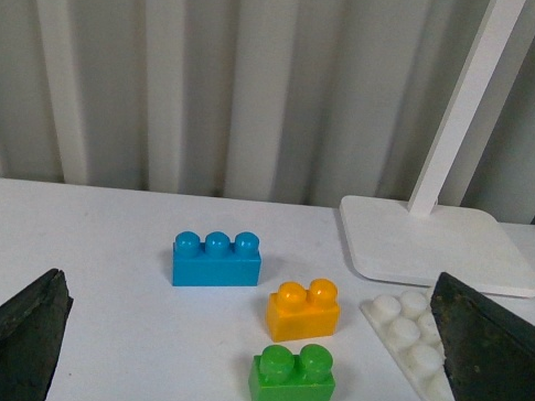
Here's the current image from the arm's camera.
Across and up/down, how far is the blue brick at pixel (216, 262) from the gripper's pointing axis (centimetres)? Right 0.3 cm, down 22.9 cm.
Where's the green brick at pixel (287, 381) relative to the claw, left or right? Right.
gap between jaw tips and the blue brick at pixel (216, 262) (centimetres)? 38.1 cm.
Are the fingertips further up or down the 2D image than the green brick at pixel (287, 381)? Up.
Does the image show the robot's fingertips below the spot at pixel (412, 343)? No.
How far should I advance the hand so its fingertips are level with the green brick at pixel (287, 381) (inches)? 6.2 in.
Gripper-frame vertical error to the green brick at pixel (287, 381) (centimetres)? Down 23.8 cm.
